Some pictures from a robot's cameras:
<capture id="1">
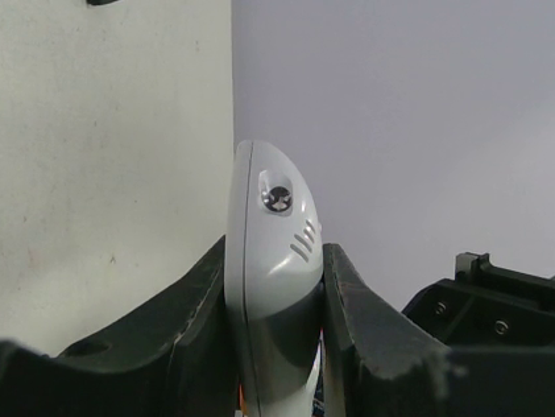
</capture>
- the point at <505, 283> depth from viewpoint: 0.237 meters
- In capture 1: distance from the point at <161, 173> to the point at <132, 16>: 0.145 meters
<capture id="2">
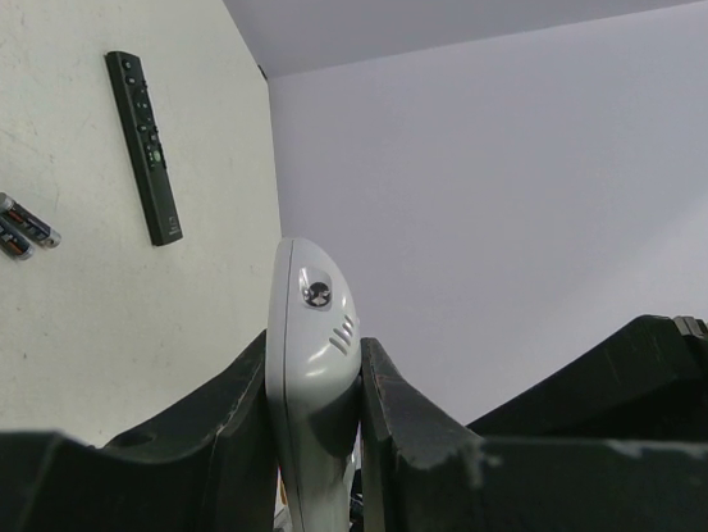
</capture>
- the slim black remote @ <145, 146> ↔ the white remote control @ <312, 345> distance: 0.349 meters
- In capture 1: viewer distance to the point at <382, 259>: 0.813 meters
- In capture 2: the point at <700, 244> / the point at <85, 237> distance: 0.871 meters
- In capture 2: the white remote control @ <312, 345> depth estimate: 0.101 meters
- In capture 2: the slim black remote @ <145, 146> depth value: 0.394 meters
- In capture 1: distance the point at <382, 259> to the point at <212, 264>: 0.720 meters
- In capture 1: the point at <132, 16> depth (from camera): 0.427 meters
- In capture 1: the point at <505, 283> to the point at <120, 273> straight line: 0.289 meters
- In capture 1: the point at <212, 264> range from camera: 0.120 meters
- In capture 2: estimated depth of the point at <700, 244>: 0.806 meters
